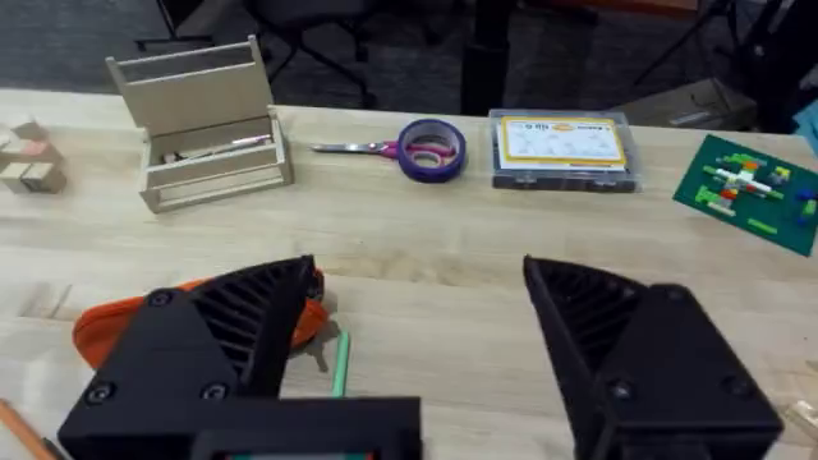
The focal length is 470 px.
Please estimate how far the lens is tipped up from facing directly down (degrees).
39

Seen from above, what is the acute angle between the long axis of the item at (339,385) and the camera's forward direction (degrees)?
4

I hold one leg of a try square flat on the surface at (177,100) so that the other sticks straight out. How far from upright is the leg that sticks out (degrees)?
79

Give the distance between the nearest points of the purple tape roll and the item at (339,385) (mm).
234

